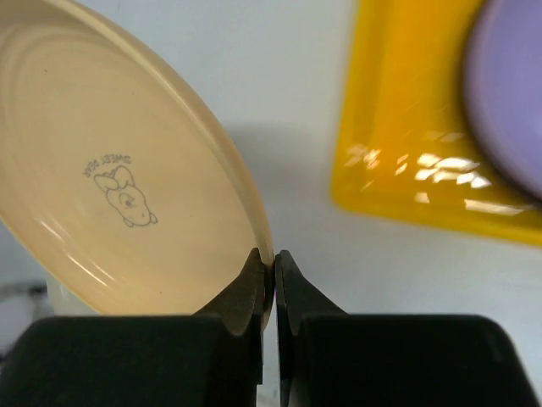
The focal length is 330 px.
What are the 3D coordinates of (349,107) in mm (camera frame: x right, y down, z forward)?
(58, -81, 268)

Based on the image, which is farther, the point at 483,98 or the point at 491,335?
the point at 483,98

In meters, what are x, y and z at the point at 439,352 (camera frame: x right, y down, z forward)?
(0.016, 0.014, 0.032)

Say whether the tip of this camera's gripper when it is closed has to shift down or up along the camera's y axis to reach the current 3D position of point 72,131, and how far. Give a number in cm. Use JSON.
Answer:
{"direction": "up", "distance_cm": 5.9}

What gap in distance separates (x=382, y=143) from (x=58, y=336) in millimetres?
299

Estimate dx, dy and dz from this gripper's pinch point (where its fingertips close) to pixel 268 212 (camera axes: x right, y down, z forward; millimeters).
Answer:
(-7, -16, 215)

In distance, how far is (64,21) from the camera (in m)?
0.123

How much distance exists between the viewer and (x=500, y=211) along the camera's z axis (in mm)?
253

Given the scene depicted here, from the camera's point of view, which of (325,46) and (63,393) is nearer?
(63,393)

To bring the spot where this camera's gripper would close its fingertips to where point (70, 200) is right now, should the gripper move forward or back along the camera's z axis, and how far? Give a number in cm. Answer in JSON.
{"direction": "forward", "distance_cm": 4.3}

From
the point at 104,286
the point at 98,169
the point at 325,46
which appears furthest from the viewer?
the point at 325,46

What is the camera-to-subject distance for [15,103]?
6.34 inches

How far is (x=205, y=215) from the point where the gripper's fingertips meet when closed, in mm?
35

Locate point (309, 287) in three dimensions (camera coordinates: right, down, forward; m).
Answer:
(0.010, 0.024, 0.099)

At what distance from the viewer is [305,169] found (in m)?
0.341

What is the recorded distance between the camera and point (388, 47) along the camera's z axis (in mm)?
289

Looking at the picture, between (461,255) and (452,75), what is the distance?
0.497ft

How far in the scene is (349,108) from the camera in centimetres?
26.9

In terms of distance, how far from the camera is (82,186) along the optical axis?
7.15 inches

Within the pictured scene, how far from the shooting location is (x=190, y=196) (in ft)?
0.495

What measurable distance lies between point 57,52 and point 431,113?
265 millimetres

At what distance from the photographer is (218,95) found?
0.382 m

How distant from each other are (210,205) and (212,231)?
15mm

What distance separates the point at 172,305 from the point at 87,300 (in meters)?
0.062

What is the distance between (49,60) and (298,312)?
5.80 inches

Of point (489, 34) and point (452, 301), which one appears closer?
point (489, 34)

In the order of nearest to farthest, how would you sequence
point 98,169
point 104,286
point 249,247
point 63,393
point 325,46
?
point 63,393, point 249,247, point 98,169, point 104,286, point 325,46
